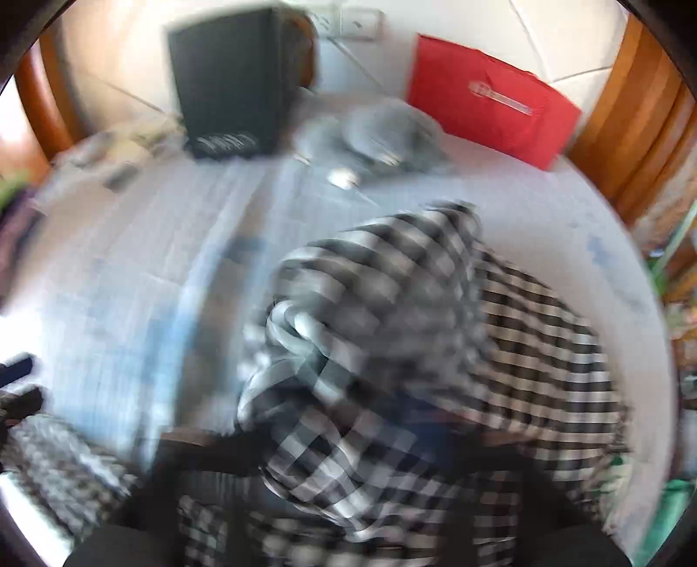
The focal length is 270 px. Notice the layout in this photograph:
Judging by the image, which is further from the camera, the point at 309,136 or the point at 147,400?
the point at 309,136

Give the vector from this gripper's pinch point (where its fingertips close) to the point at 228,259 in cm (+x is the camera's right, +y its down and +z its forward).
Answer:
(-10.2, -6.8, 8.6)

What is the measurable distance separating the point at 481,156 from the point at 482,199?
0.107m

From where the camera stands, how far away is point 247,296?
199 mm

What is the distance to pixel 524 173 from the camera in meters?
0.305

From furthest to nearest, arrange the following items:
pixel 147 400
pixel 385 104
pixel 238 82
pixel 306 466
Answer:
pixel 385 104, pixel 238 82, pixel 147 400, pixel 306 466

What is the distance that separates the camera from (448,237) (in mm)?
124

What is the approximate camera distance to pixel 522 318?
187mm

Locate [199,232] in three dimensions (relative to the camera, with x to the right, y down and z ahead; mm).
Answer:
(-144, -62, 229)

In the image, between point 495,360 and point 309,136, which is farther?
point 309,136

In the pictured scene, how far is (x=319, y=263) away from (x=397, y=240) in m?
0.035

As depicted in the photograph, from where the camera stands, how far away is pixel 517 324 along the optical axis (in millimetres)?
184

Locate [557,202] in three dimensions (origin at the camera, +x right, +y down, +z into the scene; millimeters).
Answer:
(307, -136, 283)

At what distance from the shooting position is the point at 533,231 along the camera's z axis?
249 mm

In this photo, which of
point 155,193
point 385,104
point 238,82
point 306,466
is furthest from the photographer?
point 155,193

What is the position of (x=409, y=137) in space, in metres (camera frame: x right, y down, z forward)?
(0.066, -0.164, 0.238)

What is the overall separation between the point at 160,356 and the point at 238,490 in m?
0.119

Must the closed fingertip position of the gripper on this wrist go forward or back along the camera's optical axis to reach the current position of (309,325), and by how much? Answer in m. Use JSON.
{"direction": "back", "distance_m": 0.038}

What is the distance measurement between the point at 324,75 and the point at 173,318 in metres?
0.584

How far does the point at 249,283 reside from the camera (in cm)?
20.5

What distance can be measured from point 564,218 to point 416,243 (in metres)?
0.322

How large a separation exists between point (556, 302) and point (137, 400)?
376 mm

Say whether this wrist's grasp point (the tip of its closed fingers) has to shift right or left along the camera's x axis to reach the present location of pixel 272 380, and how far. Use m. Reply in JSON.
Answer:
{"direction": "left", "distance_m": 0.031}

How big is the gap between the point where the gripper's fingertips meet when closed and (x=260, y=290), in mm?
108

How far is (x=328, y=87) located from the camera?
0.480m

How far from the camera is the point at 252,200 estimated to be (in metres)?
0.248

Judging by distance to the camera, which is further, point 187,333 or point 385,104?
point 385,104
